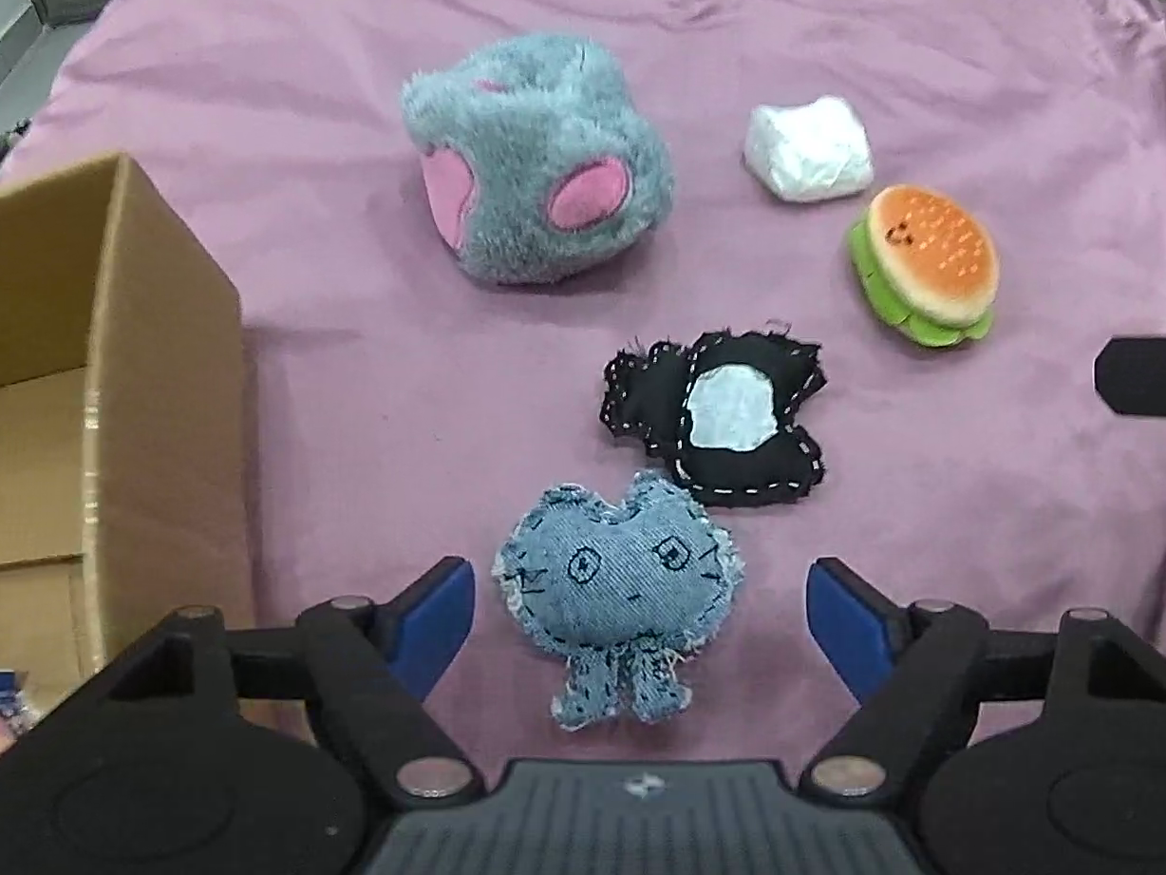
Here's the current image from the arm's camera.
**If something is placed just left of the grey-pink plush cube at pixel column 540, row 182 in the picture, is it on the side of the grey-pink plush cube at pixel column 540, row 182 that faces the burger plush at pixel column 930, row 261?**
no

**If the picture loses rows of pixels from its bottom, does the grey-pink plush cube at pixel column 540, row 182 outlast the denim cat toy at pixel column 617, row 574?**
yes

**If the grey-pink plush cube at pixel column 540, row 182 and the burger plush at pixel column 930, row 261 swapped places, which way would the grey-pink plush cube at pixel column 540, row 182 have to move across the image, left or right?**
right

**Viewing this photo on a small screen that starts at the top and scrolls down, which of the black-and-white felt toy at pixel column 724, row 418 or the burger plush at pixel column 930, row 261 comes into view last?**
the black-and-white felt toy

